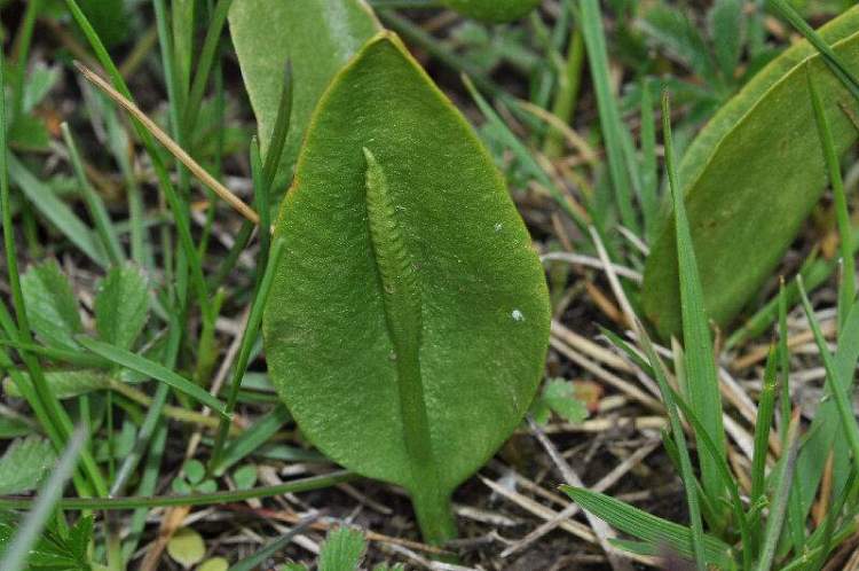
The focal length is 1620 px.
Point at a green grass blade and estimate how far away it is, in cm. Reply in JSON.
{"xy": [693, 323], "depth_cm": 22.3}
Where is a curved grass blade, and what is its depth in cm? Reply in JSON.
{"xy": [154, 372], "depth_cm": 22.4}
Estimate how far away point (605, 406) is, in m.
0.266
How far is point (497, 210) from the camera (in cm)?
20.6
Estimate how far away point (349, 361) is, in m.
0.221
